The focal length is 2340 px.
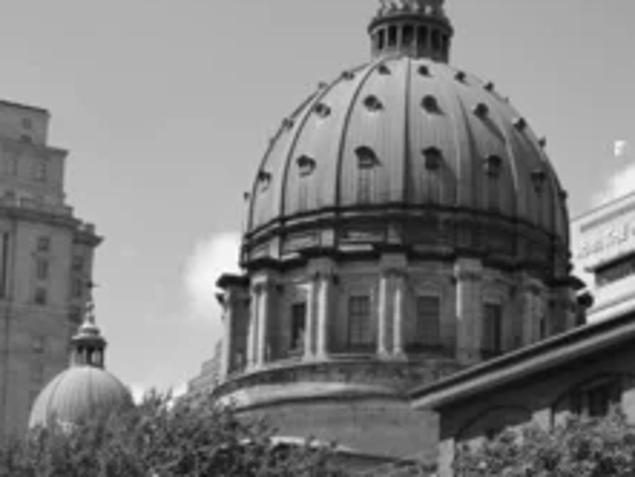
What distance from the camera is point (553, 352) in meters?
54.3

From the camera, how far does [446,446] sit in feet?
196

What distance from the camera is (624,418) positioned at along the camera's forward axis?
158 feet

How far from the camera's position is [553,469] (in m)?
45.7

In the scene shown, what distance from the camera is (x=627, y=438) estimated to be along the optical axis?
149 feet

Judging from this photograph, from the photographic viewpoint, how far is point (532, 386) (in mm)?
55783

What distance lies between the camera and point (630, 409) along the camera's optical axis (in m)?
52.1

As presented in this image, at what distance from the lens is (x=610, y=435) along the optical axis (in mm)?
45546

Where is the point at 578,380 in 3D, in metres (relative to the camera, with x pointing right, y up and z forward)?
(6.06, -3.30, 54.02)

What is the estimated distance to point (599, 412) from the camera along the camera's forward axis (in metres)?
53.4
